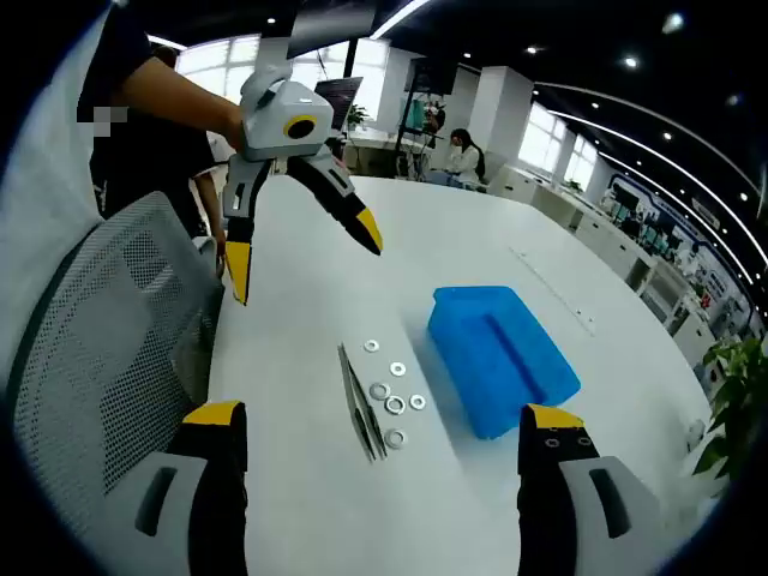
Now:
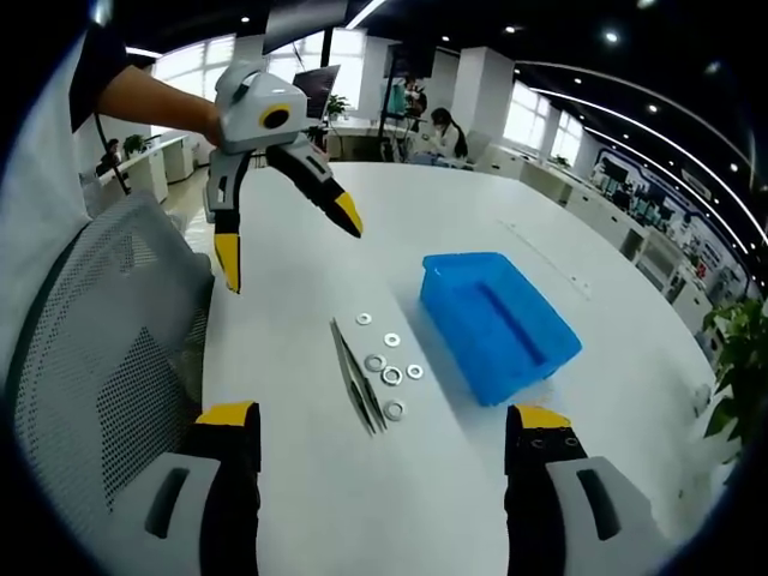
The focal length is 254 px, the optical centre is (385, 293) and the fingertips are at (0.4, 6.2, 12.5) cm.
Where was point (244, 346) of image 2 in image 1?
[250, 362]
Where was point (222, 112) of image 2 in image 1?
[246, 116]
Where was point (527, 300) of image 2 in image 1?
[532, 336]
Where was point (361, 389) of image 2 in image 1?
[365, 417]
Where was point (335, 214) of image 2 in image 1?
[355, 230]
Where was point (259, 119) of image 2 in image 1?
[284, 128]
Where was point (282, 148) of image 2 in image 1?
[305, 159]
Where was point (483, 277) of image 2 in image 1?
[490, 310]
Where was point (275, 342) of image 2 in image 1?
[282, 362]
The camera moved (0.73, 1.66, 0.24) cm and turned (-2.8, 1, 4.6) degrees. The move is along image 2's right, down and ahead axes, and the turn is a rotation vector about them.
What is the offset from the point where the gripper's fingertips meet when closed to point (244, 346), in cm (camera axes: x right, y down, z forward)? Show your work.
In image 1: (250, 362)
Lens distortion: too large to triangulate
Estimated depth ≈ 21.5 cm
Right of the camera ≈ -13.7 cm
Down from the camera ≈ 5.1 cm
From the fingertips = (right, down, depth) - fingertips = (-13.7, 5.1, 21.5) - (0.4, 6.2, 12.5) = (-14.1, -1.1, 9.0) cm
Would the fingertips close on that exact spot? no
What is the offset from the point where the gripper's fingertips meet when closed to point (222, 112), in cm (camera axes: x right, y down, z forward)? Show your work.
In image 1: (246, 116)
Lens distortion: too large to triangulate
Estimated depth ≈ 14.0 cm
Right of the camera ≈ -13.9 cm
Down from the camera ≈ -15.5 cm
From the fingertips = (right, down, depth) - fingertips = (-13.9, -15.5, 14.0) - (0.4, 6.2, 12.5) = (-14.3, -21.7, 1.5) cm
Would the fingertips close on that exact spot? no
